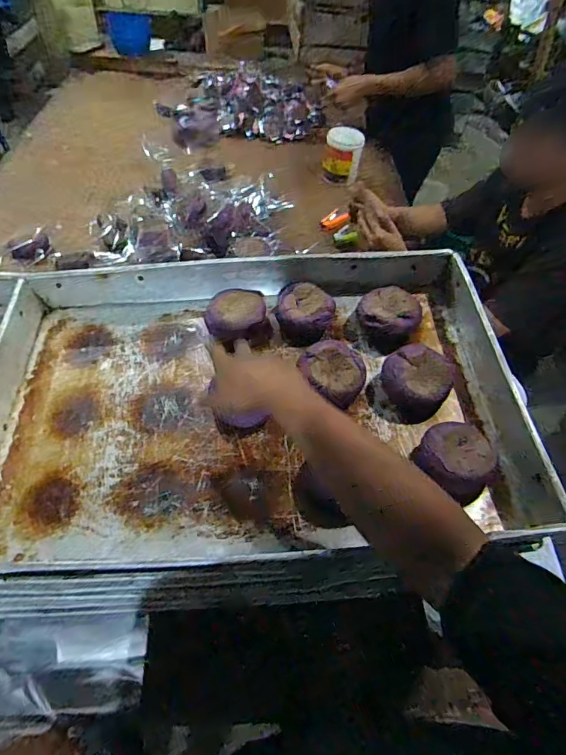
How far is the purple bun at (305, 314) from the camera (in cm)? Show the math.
Opposite edges: (305, 282), (305, 346)
True span ~ 9.1 cm
Apparent span = 346 - 282 = 64 px
Focal length ~ 450 px
Distance from the camera = focal length * true span / apparent span = 450 * 9.1 / 64 = 64.0 cm
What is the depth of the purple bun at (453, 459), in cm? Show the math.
Opposite edges: (427, 430), (488, 484)
True span ~ 9.1 cm
Apparent span = sqrt((488 - 427)**2 + (484 - 430)**2) = 81 px
Distance from the camera = focal length * true span / apparent span = 450 * 9.1 / 81 = 50.6 cm
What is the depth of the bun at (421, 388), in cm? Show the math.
Opposite edges: (416, 343), (416, 423)
True span ~ 10.1 cm
Apparent span = 423 - 343 = 80 px
Distance from the camera = focal length * true span / apparent span = 450 * 10.1 / 80 = 56.8 cm
